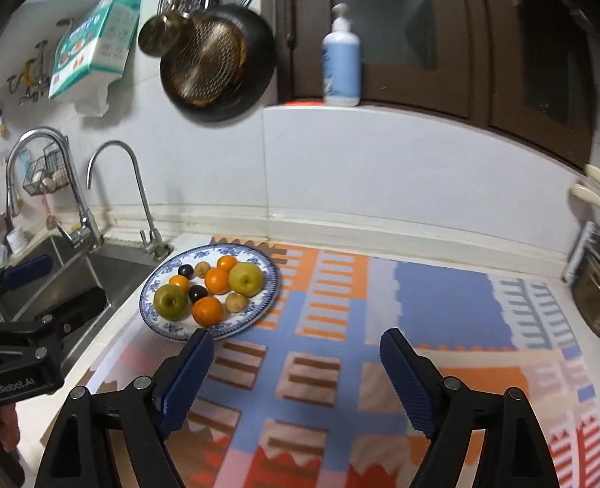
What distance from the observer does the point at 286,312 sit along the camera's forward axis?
12.72 inches

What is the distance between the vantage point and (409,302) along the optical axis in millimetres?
333

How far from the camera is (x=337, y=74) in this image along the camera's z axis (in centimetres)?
32.6

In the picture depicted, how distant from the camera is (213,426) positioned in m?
0.187

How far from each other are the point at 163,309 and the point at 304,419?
0.709 feet

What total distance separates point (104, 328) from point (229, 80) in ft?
1.381

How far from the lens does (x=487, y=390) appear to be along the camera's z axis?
0.645 feet

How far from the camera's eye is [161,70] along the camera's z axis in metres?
0.321

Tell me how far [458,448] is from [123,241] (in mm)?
683

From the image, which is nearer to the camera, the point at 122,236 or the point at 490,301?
the point at 490,301

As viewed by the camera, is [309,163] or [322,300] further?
[309,163]

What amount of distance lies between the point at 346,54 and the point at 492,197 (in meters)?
0.343

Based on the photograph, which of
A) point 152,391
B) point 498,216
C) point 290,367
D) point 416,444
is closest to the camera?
point 152,391

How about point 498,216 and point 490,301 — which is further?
point 498,216

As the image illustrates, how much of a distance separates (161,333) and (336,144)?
375mm

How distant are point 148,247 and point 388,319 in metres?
0.442

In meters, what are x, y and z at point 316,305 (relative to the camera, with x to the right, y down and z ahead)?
(0.023, 0.083, 0.334)

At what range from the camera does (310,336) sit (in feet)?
0.951

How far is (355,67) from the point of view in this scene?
1.044 feet

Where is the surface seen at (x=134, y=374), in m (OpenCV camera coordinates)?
(-0.200, 0.154, 0.224)

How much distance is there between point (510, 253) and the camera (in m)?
0.372

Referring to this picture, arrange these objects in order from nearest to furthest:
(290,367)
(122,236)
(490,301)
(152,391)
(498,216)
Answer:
1. (152,391)
2. (290,367)
3. (490,301)
4. (498,216)
5. (122,236)

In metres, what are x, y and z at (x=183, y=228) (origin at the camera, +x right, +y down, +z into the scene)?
(-0.259, -0.037, 0.520)
